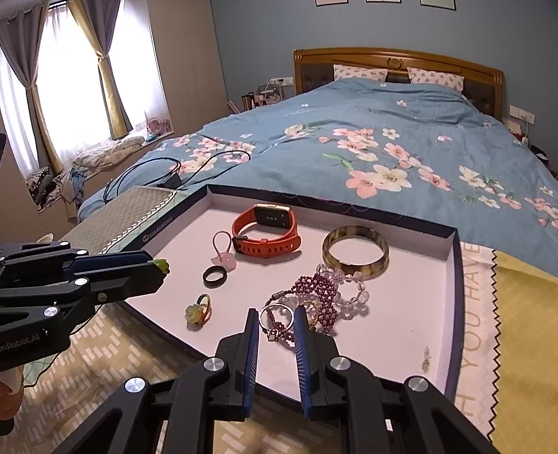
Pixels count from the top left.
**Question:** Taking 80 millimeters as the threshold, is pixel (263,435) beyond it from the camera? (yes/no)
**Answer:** yes

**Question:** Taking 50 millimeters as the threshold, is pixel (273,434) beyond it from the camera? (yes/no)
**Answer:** yes

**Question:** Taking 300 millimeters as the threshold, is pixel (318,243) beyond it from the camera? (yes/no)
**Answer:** no

